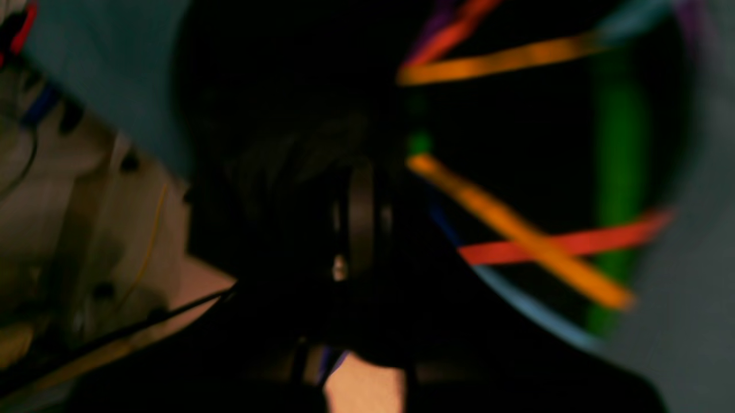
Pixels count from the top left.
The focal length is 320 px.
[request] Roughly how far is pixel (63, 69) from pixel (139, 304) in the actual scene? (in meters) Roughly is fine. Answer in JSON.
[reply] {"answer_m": 1.23}
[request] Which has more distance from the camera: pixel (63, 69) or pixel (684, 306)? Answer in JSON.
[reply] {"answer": "pixel (63, 69)"}
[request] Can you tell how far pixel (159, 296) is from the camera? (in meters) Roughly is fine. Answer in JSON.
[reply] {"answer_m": 1.21}
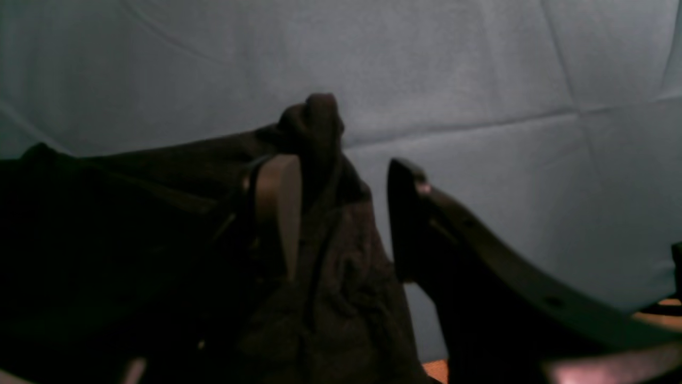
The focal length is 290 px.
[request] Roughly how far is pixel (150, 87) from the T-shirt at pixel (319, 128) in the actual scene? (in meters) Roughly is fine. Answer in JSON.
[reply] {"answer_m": 0.16}
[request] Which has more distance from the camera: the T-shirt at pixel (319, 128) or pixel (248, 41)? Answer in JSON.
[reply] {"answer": "pixel (248, 41)"}
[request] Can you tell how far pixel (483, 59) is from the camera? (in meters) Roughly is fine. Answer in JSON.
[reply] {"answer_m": 0.26}
